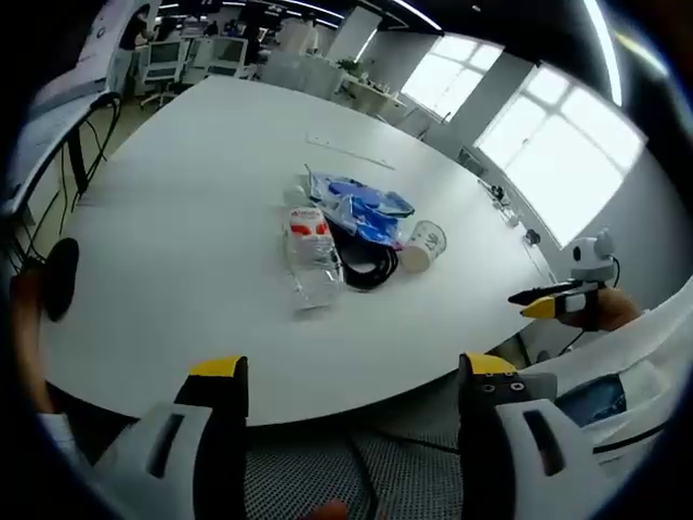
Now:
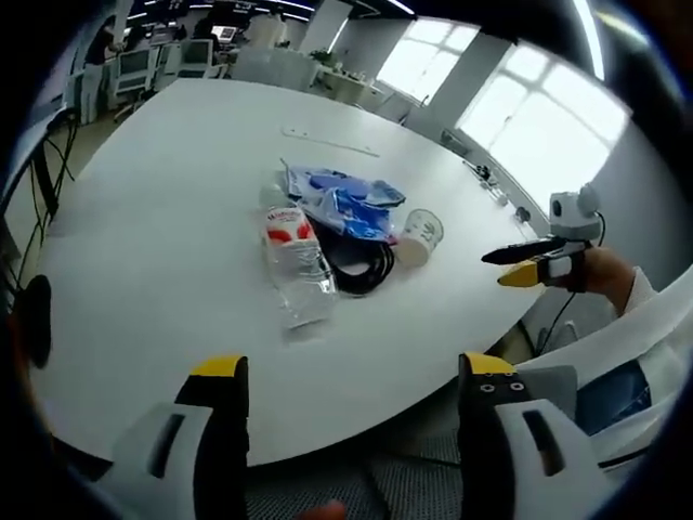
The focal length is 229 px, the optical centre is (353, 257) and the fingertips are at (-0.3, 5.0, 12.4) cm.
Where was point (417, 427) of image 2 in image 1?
[407, 411]
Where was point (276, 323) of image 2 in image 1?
[288, 304]
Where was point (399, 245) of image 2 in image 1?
[403, 251]
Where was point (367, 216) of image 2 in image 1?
[378, 222]
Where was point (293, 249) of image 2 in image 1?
[311, 242]
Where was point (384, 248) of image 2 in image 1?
[390, 252]
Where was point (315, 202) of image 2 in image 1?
[332, 205]
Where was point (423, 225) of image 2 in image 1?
[427, 235]
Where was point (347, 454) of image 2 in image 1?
[338, 427]
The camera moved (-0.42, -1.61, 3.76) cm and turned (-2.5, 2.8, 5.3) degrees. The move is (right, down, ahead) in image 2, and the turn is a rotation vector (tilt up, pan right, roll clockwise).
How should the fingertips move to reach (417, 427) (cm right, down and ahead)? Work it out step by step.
Same point in image 1: (407, 411)
Lens distortion: too large to triangulate
Estimated depth ≈ 19.2 cm
Right of the camera ≈ 7.0 cm
Down from the camera ≈ 18.5 cm
Offset = (right, down, depth) − fingertips = (7.0, 18.5, 19.2) − (-0.3, 5.0, 12.4) = (7.3, 13.5, 6.8) cm
Between the fingers? no
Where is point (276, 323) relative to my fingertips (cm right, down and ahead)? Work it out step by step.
Same point in image 1: (288, 304)
Lens distortion: too large to triangulate
Estimated depth ≈ 21.0 cm
Right of the camera ≈ -7.6 cm
Down from the camera ≈ 6.5 cm
Offset = (right, down, depth) − fingertips = (-7.6, 6.5, 21.0) − (-0.3, 5.0, 12.4) = (-7.3, 1.5, 8.6) cm
Between the fingers? no
